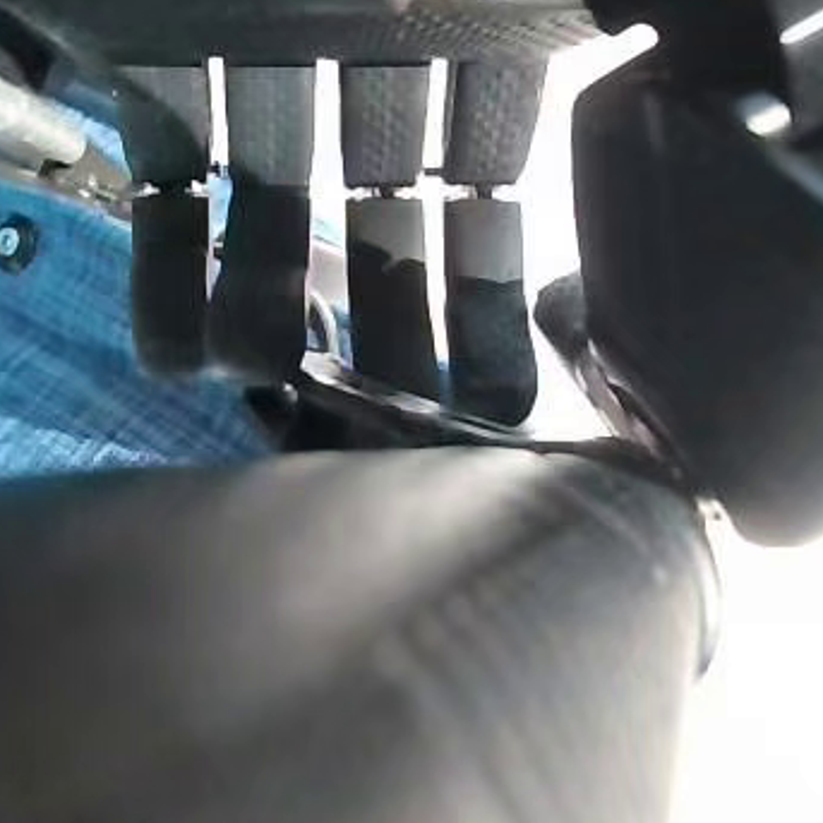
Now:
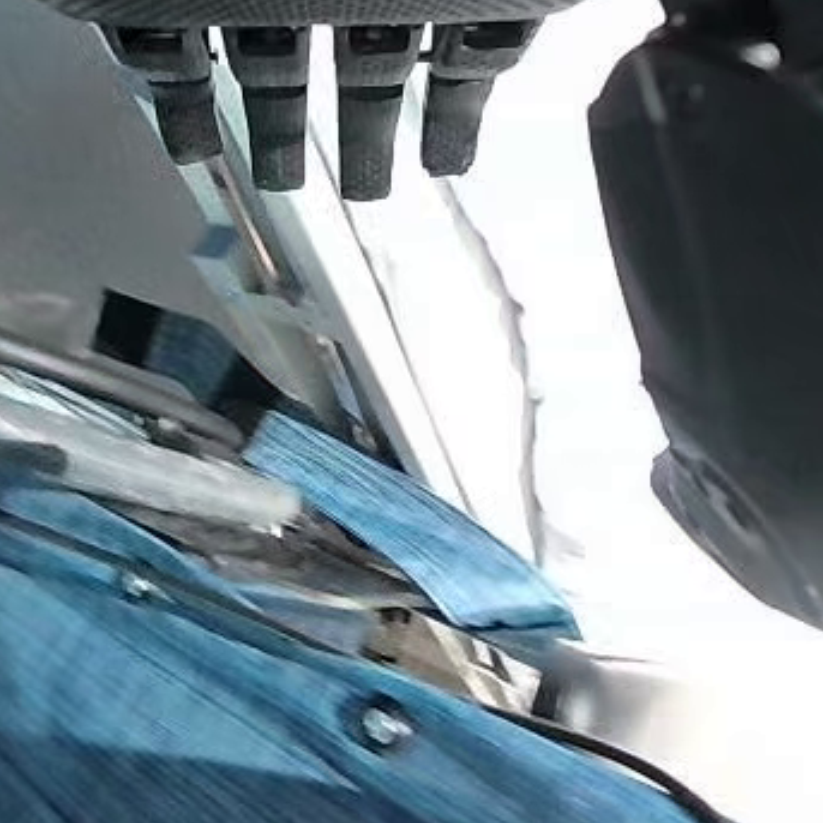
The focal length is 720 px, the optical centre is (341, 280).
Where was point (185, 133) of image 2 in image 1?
moved
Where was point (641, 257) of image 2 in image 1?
on the gripper
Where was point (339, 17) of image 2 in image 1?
on the gripper
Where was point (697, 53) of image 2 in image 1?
on the gripper
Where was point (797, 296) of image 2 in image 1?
on the gripper
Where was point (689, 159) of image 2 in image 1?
on the gripper
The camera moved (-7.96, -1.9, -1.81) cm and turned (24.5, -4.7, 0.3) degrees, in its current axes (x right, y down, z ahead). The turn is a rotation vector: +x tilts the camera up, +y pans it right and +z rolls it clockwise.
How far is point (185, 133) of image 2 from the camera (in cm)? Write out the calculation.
Match in image 1: it moved, so can't triangulate
Depth ≈ 15.5 cm
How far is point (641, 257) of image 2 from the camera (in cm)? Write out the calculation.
Match in image 1: it moves with the camera, so can't triangulate
Depth ≈ 7.7 cm
